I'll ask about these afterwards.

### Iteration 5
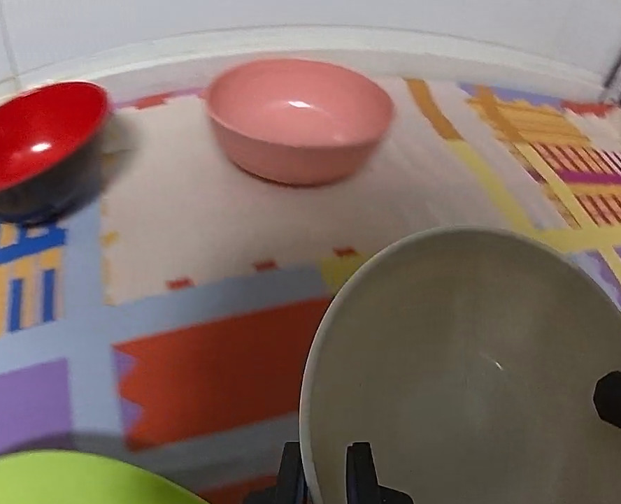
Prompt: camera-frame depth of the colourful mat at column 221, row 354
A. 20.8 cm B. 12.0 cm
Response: A

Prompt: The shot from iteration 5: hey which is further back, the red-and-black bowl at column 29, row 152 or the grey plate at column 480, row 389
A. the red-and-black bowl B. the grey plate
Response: A


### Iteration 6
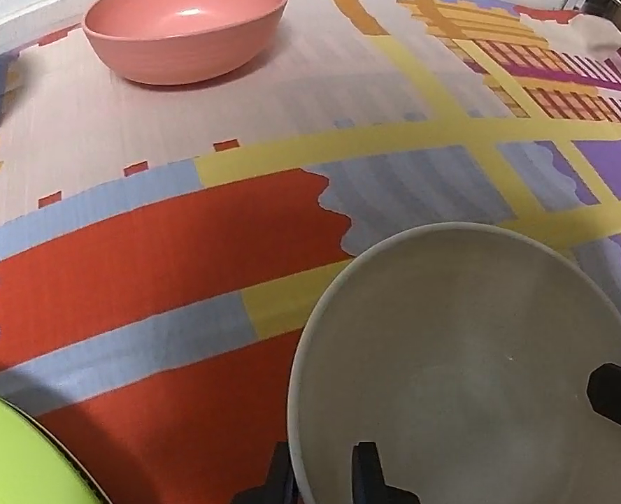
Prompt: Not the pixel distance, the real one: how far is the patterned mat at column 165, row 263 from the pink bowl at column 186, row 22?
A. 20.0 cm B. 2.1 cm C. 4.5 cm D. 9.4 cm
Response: A


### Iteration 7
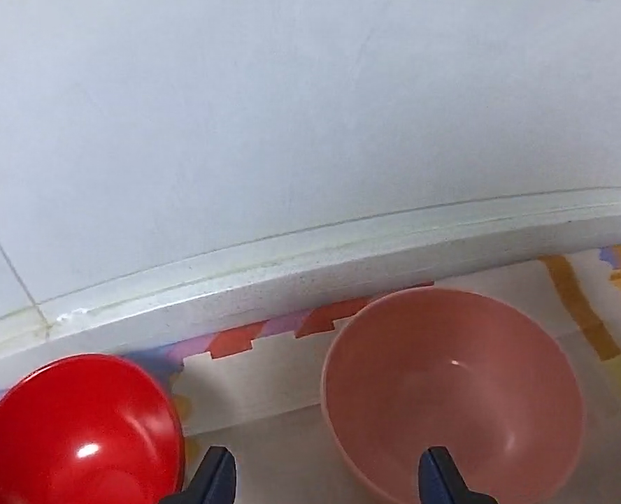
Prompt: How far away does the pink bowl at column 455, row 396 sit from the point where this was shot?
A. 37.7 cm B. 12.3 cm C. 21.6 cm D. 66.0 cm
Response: C


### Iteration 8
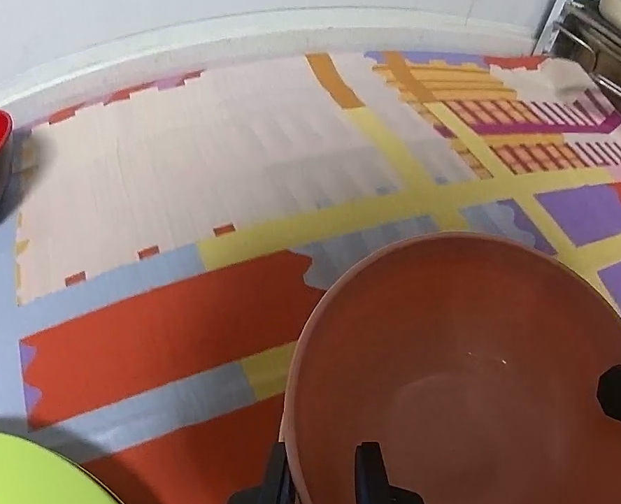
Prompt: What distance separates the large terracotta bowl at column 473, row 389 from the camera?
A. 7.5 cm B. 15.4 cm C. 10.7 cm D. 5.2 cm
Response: B

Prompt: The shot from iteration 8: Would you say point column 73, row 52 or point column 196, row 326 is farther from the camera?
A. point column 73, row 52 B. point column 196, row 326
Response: A

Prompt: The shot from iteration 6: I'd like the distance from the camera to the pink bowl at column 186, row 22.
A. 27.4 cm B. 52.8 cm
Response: A


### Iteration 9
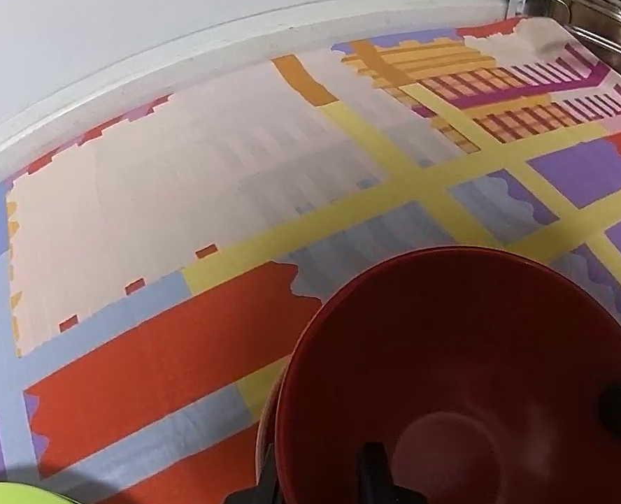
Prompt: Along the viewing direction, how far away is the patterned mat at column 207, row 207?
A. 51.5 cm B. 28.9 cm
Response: B

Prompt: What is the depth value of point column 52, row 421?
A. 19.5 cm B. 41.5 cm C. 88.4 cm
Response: A

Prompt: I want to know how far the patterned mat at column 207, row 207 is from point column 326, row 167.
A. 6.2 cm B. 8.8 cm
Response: B

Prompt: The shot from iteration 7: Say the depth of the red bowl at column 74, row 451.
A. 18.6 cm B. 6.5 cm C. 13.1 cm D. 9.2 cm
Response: A

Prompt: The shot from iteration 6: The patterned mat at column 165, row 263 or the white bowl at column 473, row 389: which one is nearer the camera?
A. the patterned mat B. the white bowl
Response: B

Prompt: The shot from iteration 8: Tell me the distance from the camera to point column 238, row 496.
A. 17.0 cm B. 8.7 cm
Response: B

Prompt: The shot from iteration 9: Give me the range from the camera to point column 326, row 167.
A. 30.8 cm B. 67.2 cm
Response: A

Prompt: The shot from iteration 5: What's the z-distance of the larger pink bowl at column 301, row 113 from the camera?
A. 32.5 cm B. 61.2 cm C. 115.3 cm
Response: A

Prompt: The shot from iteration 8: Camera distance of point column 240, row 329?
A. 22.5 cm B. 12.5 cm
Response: A

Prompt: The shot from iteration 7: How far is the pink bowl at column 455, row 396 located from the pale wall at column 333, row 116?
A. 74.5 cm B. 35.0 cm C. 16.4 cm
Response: C

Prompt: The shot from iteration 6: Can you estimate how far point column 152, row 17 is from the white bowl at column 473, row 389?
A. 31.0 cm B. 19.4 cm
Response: A

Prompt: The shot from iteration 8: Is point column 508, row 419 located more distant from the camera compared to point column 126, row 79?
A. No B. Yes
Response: A

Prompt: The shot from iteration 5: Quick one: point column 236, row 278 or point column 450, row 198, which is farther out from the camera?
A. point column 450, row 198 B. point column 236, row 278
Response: A

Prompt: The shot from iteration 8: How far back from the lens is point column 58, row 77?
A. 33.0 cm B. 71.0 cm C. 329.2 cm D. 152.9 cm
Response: A

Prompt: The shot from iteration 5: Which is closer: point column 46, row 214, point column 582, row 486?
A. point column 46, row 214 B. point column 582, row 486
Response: B

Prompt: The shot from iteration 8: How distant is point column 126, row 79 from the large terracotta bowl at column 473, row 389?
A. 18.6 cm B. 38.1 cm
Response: B

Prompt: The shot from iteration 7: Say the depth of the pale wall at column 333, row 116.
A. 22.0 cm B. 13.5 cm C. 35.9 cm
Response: A

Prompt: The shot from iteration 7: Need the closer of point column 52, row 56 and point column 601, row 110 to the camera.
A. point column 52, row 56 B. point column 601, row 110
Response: A

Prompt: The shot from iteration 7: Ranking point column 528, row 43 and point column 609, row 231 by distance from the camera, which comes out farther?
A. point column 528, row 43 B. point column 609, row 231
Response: B

